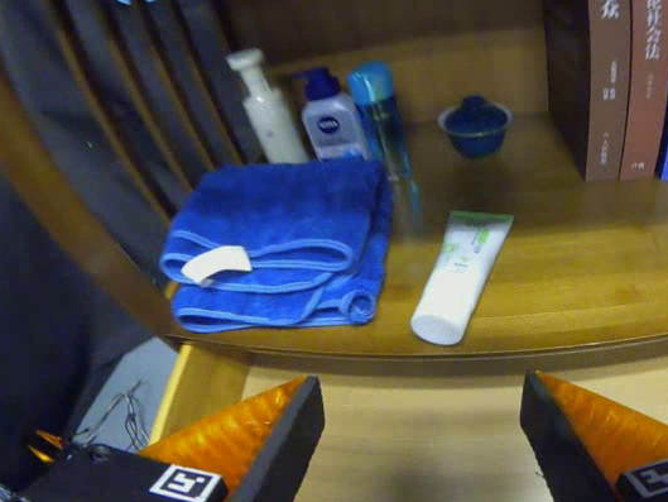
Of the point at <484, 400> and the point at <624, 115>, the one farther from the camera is the point at <484, 400>.
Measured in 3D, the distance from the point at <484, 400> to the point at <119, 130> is 416 mm.
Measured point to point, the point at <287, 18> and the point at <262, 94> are 143 mm apart.
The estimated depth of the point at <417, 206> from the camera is 390 mm.
